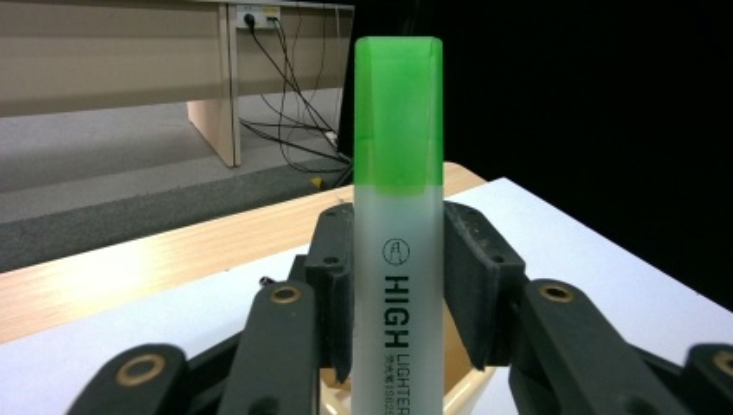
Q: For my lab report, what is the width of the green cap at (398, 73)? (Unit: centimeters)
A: 2.0cm
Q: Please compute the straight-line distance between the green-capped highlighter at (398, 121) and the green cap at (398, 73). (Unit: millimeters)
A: 11mm
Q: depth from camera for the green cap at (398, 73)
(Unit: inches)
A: 3.3in
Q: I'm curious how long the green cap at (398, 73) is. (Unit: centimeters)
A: 3.5cm
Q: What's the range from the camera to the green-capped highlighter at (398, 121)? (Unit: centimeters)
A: 8.5cm
